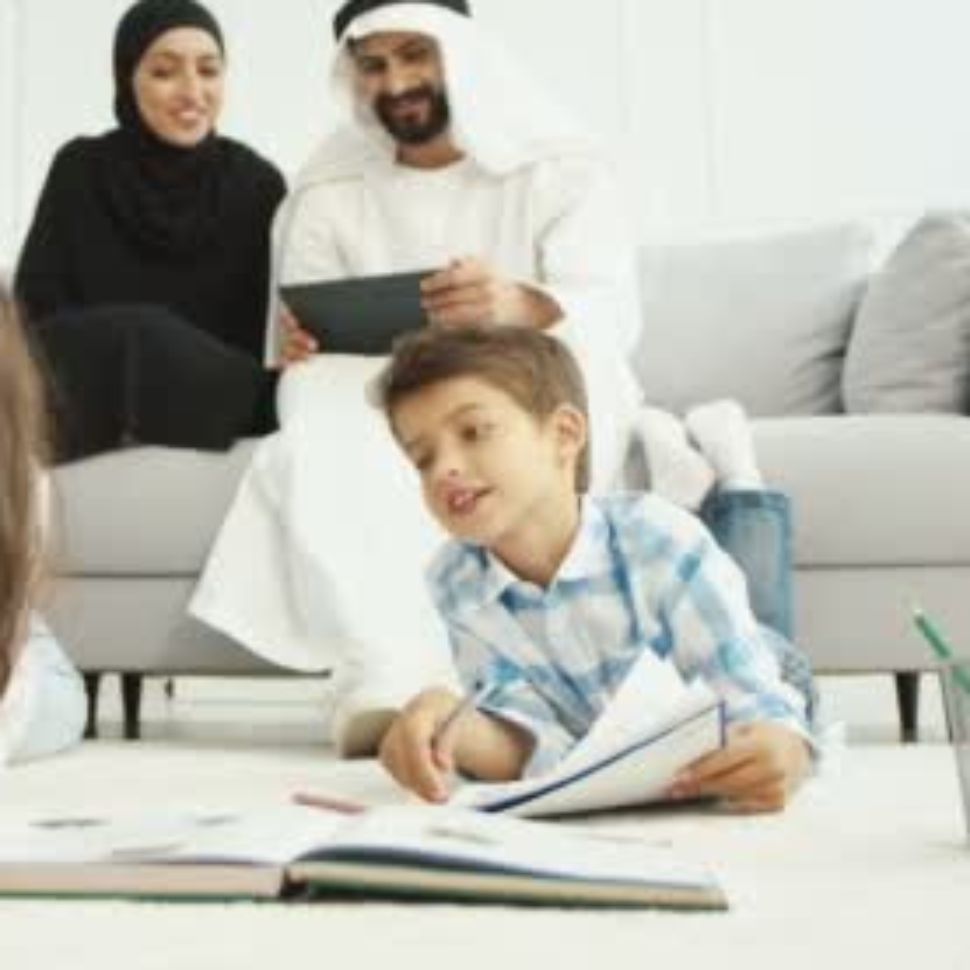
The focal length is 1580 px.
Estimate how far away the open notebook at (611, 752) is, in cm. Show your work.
Edge pixels: (470, 809), (673, 663)
Actual size ≈ 18.0 cm
Size in pixels = √((673 - 470)² + (809 - 663)²) = 250 px
Depth = focal length × actual size / size in pixels = 1580 × 18.0 / 250 = 113.8 cm
